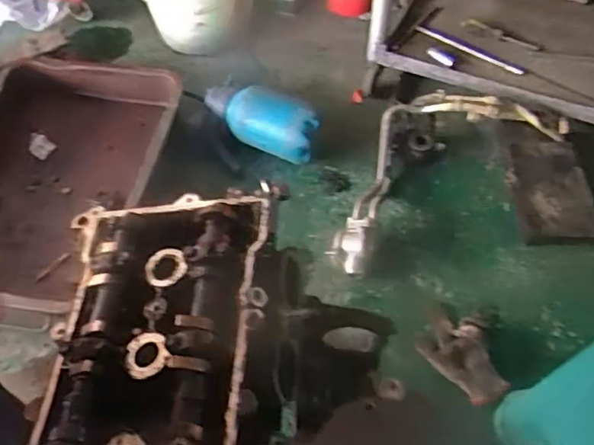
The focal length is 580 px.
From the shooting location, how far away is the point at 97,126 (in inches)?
53.11

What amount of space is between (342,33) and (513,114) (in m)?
0.516

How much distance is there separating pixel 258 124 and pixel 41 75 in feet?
1.808

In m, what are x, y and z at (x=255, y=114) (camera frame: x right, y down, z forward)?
(-0.086, -0.225, 1.203)

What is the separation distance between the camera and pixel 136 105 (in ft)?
4.610

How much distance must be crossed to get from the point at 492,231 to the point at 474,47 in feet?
1.400

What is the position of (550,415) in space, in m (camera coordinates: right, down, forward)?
(0.355, 0.270, 0.805)

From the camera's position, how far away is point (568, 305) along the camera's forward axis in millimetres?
1051

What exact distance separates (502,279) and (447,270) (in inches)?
3.99

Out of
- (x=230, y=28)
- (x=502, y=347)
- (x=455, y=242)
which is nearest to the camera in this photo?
(x=502, y=347)

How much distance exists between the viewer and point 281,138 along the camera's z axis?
1195 mm

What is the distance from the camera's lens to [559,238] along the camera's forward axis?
1129 millimetres

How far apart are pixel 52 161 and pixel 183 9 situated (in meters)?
0.464

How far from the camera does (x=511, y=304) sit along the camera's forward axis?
1.048 m

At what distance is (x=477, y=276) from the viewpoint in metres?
1.100

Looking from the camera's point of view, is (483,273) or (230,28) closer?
(483,273)

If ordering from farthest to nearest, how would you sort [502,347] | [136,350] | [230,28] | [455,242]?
[230,28], [455,242], [502,347], [136,350]

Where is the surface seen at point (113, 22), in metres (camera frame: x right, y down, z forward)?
(-0.485, -0.530, 1.527)

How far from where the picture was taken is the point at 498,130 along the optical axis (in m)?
1.281

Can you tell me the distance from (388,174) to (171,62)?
66.1 centimetres

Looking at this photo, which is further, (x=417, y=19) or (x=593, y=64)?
(x=417, y=19)

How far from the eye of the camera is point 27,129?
132.6 cm

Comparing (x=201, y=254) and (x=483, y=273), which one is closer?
(x=201, y=254)
